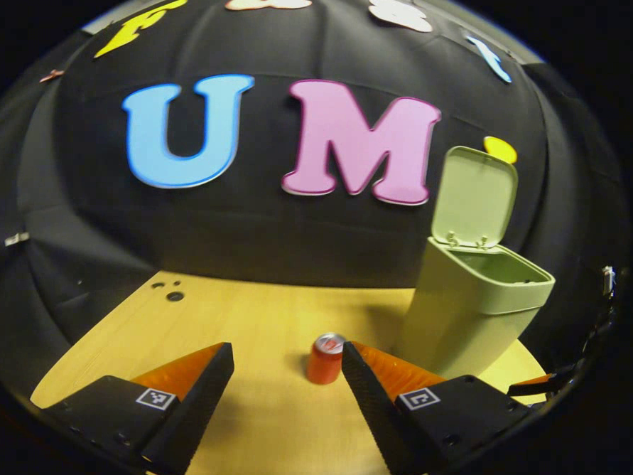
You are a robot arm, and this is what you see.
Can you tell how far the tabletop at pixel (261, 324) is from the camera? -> approximately 20.5 in
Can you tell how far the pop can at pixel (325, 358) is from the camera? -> approximately 12.3 in
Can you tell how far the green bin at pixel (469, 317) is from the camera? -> approximately 8.6 in
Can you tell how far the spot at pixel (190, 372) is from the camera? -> approximately 3.4 in
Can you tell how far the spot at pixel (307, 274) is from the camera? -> approximately 26.1 in
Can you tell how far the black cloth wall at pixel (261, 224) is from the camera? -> approximately 22.3 in
